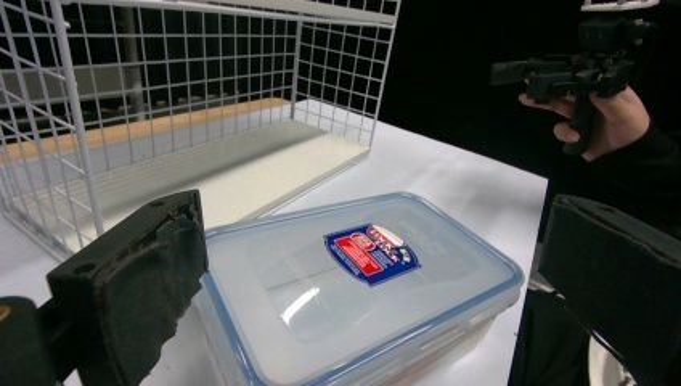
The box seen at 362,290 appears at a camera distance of 19.5 cm.
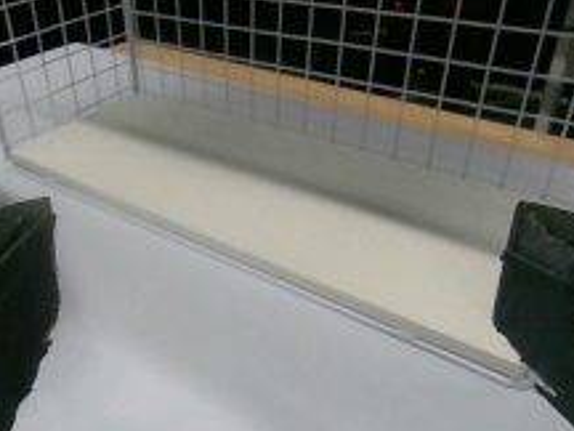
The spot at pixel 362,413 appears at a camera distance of 27.0 cm.
